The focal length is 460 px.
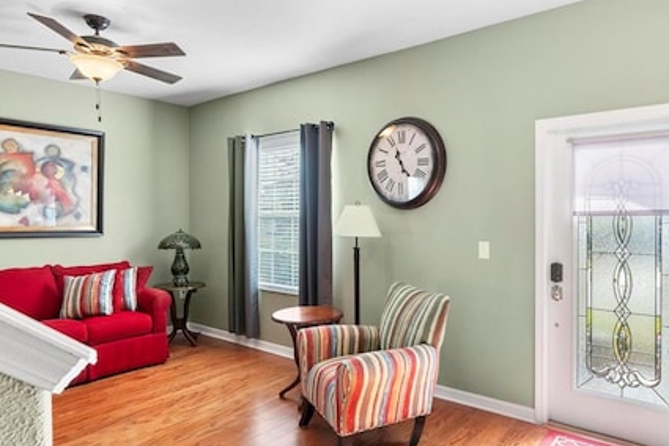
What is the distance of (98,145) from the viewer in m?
4.86

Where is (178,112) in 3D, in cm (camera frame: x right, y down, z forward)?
(-178, -128, 554)

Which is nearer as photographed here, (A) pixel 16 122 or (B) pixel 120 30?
(B) pixel 120 30

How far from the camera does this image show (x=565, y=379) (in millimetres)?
2753

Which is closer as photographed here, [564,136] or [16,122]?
[564,136]

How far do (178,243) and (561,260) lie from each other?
375cm

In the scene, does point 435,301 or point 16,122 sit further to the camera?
point 16,122

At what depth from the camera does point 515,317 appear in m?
2.95

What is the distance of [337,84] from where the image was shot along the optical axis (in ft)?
13.2

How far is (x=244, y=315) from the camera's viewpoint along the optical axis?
4847 mm

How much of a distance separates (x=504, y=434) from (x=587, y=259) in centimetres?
119

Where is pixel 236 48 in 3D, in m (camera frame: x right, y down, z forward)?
(-0.74, -1.35, 3.66)

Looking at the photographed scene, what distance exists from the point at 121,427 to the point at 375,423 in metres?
1.70

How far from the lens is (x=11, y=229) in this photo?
4373mm

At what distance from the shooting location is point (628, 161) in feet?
8.30

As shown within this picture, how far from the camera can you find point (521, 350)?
115 inches

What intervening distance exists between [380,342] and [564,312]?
119 centimetres

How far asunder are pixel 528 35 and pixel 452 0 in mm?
578

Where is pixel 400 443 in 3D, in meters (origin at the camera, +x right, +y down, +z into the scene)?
(0.40, 1.29, 2.67)

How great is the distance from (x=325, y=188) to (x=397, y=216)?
733 millimetres

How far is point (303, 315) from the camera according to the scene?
341 centimetres

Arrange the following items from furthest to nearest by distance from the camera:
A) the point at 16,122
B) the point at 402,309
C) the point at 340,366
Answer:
the point at 16,122 → the point at 402,309 → the point at 340,366

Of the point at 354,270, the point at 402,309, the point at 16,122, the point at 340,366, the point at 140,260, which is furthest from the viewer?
the point at 140,260
